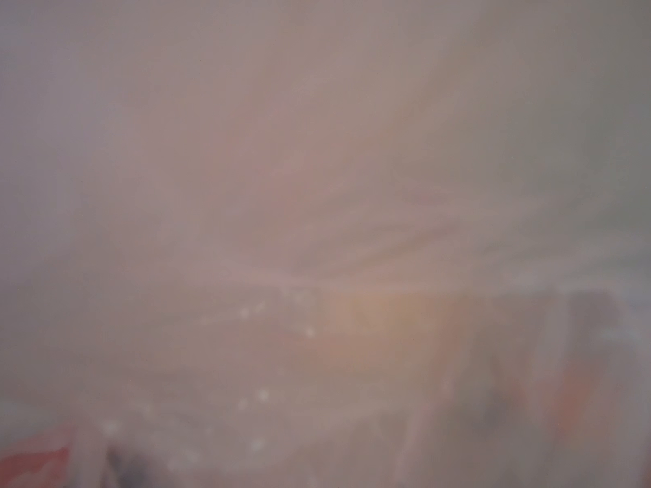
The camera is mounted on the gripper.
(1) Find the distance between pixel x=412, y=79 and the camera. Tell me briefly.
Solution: Around 18.8 cm.
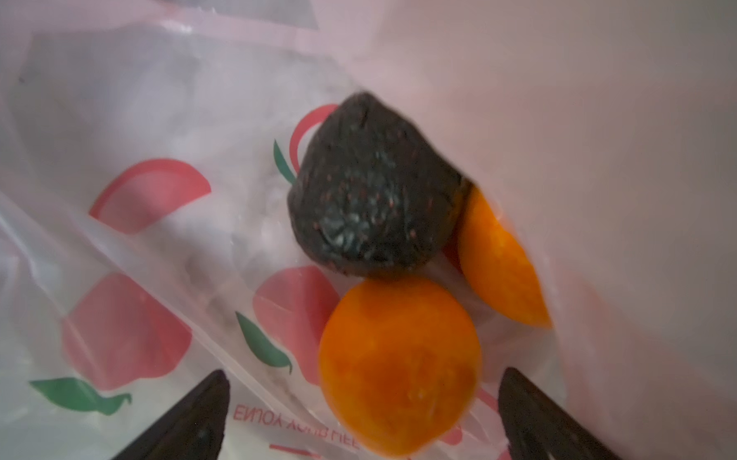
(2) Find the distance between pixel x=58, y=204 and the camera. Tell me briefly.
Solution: Around 14.5 cm.
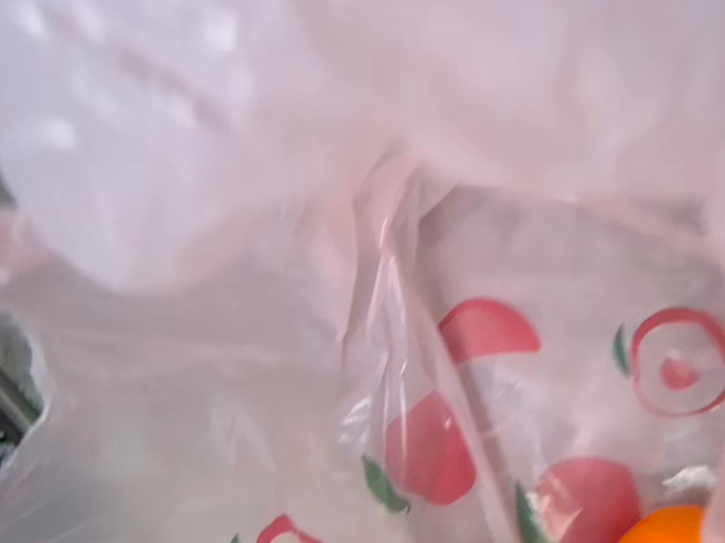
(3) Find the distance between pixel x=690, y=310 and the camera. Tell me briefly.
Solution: Around 24.2 cm.
